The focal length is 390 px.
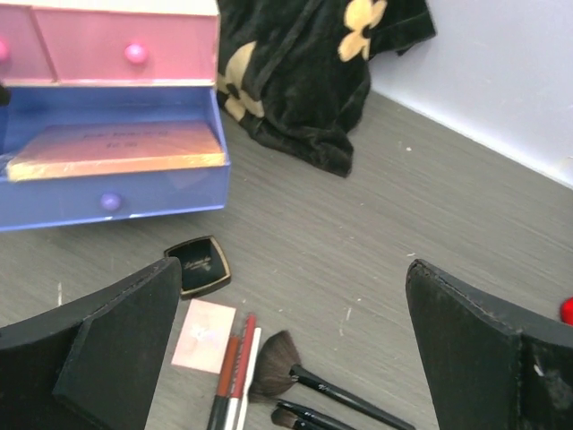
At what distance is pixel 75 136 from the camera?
39.4 centimetres

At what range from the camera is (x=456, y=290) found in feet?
0.34

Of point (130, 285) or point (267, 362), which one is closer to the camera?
point (130, 285)

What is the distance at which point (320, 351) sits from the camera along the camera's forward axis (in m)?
0.45

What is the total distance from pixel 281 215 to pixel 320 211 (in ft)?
0.19

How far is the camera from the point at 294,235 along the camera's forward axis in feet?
1.73

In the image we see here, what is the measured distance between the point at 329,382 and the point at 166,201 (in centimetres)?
26.2

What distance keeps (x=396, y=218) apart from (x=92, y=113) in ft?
1.39

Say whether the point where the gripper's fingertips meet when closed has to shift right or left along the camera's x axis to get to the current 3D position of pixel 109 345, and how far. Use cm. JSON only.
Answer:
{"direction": "left", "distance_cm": 4.5}

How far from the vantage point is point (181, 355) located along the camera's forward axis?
40.8cm

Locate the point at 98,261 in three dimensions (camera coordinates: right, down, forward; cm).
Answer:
(-21.9, 5.4, 45.6)

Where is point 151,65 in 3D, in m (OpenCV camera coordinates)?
(-0.133, -0.147, 0.386)

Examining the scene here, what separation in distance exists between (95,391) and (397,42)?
26.52 inches

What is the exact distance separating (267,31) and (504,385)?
512mm

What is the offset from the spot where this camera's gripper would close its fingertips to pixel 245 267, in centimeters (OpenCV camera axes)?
(-5.2, 4.6, 33.7)

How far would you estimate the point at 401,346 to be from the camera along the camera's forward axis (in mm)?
467

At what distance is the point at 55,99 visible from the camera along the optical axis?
1.426ft

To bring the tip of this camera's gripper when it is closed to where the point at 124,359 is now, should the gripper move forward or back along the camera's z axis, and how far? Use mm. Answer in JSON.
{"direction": "back", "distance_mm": 45}

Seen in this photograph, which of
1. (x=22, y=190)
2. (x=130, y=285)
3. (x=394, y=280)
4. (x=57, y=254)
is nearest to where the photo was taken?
(x=130, y=285)

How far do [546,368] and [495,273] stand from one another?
557 millimetres

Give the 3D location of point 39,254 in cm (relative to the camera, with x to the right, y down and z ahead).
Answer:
(-28.2, 4.6, 44.7)

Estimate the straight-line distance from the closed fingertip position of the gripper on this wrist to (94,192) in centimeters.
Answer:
27.2

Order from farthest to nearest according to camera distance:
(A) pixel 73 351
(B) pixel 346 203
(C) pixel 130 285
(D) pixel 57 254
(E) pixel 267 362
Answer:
(B) pixel 346 203 → (D) pixel 57 254 → (E) pixel 267 362 → (C) pixel 130 285 → (A) pixel 73 351

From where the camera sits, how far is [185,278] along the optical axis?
44.5cm

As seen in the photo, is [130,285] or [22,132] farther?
[22,132]

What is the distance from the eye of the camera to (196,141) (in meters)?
0.39

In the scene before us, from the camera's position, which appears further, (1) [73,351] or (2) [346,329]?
(2) [346,329]
